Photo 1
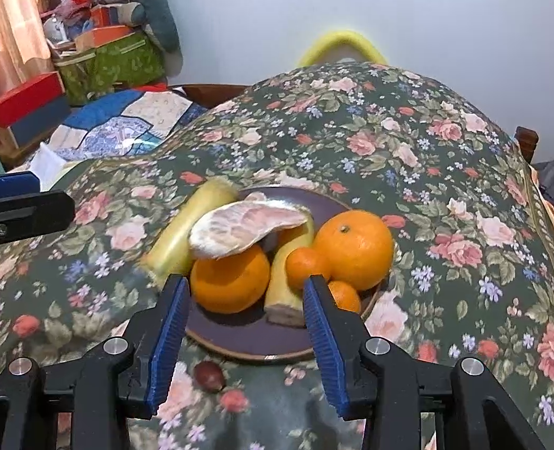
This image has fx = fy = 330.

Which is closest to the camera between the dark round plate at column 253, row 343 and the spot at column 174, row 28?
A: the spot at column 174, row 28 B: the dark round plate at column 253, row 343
B
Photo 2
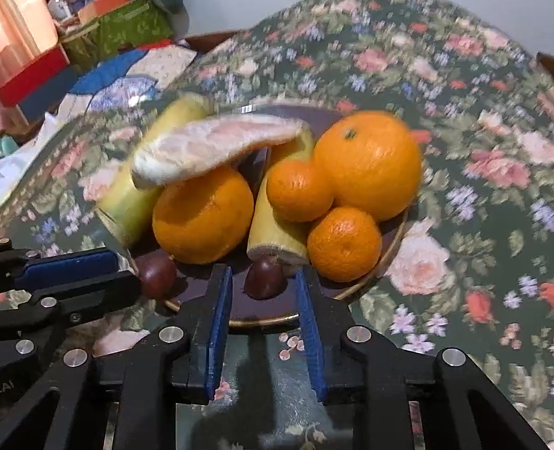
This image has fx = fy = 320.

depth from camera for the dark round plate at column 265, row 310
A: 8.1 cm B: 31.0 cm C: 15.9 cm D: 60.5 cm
C
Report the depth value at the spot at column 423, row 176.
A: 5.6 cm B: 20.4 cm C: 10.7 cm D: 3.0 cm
B
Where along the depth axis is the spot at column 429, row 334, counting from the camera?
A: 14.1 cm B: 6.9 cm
A
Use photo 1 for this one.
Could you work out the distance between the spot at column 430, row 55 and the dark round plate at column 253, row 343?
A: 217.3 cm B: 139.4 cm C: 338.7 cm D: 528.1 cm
B
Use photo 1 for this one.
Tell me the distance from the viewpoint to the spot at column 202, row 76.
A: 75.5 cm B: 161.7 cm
B
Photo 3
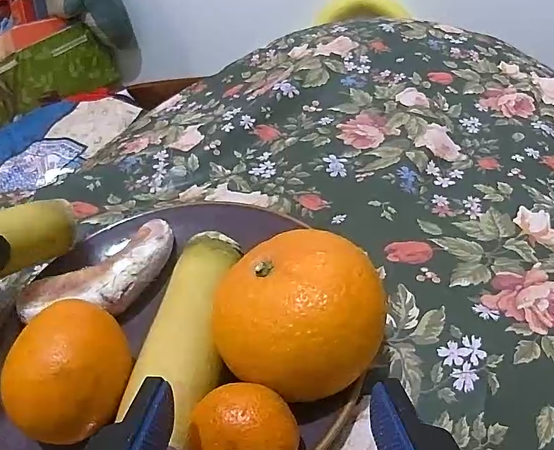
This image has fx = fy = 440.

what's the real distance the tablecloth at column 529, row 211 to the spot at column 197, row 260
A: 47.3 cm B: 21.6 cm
B
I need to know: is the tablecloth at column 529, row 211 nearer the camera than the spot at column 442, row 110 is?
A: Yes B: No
A
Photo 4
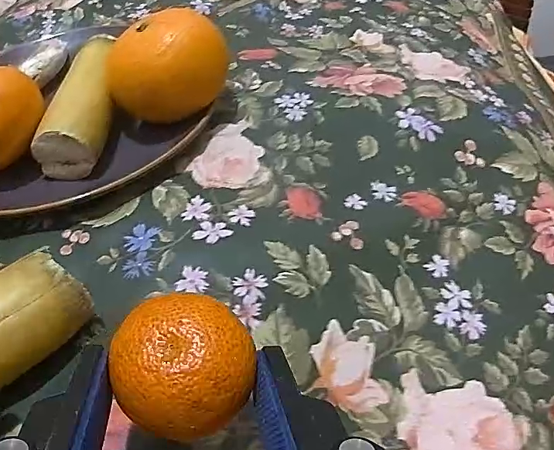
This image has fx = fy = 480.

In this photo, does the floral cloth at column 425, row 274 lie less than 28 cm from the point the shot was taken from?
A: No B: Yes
B
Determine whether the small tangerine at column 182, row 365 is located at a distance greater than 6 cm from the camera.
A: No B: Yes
B
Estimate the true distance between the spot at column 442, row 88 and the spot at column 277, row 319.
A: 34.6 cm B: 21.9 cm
B
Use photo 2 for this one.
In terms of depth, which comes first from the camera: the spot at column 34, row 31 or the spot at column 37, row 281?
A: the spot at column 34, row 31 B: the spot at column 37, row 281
B
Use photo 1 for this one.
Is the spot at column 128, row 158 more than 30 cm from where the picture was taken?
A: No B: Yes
B
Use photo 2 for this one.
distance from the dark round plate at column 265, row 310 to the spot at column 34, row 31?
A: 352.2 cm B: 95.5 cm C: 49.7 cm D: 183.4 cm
D
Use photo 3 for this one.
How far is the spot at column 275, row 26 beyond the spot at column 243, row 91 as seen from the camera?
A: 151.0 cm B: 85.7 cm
B
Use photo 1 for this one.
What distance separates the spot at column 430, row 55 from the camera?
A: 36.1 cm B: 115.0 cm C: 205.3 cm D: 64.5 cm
B
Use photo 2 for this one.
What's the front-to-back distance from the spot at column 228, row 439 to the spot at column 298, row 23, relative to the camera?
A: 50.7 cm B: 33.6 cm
B
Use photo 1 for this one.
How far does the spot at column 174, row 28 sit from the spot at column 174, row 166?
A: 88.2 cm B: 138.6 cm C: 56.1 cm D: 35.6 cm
B
